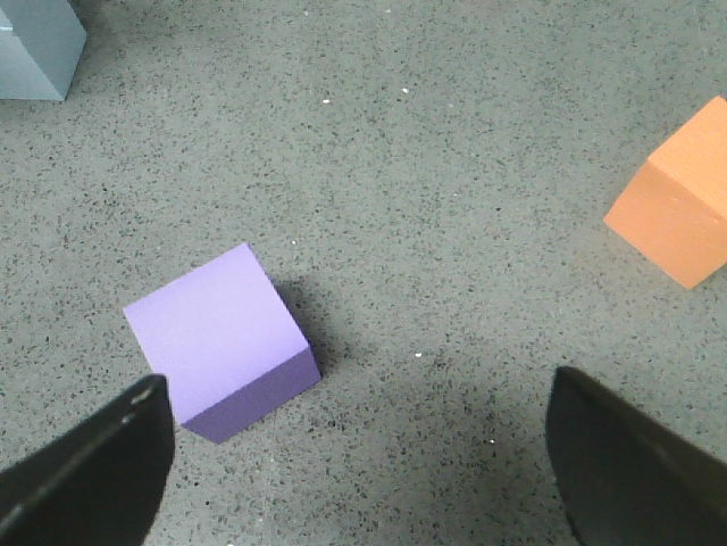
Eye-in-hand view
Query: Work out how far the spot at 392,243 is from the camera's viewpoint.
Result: The depth is 32.5 cm.
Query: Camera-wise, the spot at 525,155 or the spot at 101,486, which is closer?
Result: The spot at 101,486 sits closer.
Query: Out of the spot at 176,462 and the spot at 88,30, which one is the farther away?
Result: Farther: the spot at 88,30
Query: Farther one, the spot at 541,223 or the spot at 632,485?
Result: The farther one is the spot at 541,223.
